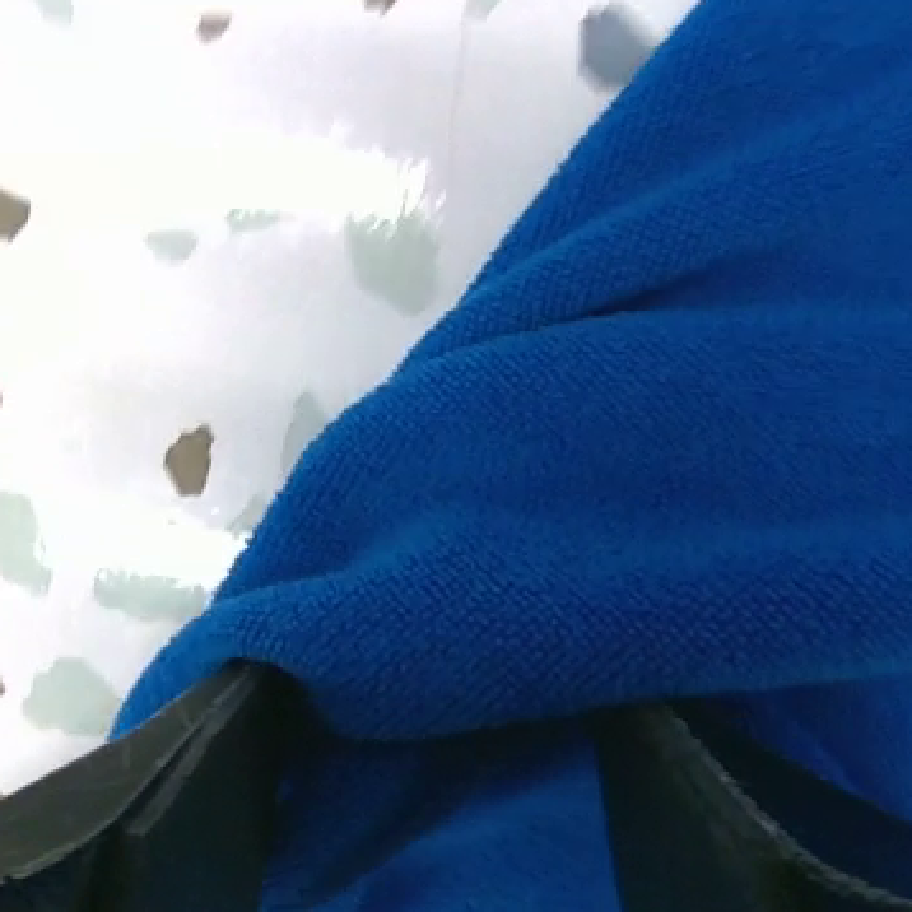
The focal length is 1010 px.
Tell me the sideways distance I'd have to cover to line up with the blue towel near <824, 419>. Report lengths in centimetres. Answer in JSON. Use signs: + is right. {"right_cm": 4.8}
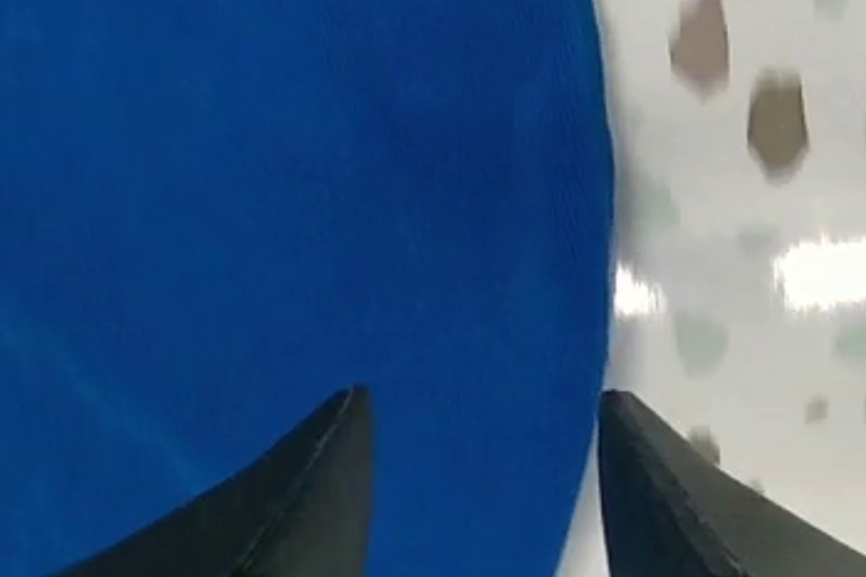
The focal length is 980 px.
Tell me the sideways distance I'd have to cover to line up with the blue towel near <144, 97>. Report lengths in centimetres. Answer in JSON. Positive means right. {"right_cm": -7.7}
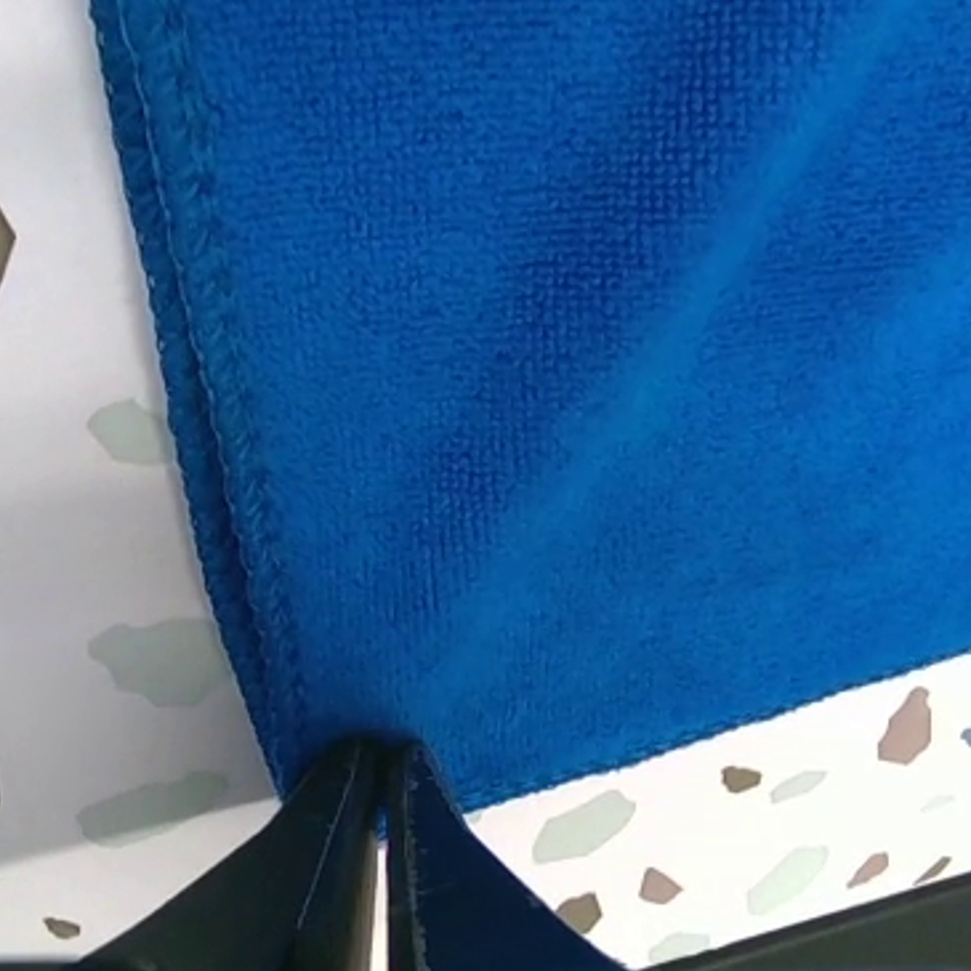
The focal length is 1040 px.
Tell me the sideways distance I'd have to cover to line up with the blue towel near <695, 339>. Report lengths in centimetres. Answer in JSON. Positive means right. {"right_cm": 3.9}
